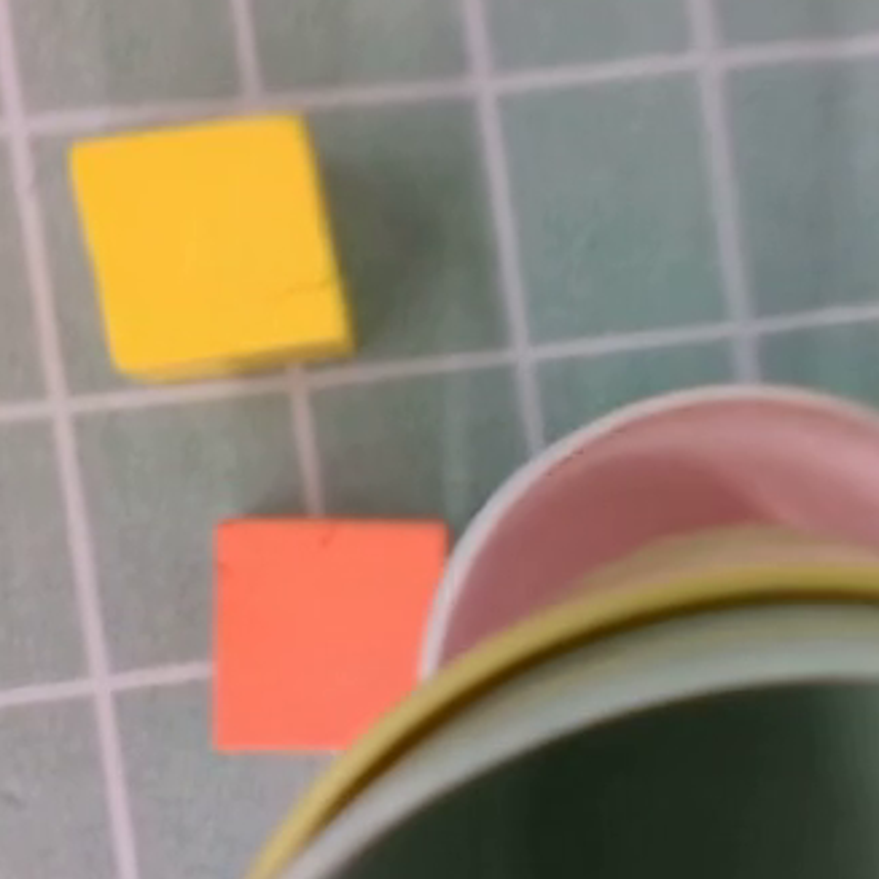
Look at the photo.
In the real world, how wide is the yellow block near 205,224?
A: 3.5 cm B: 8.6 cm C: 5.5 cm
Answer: A
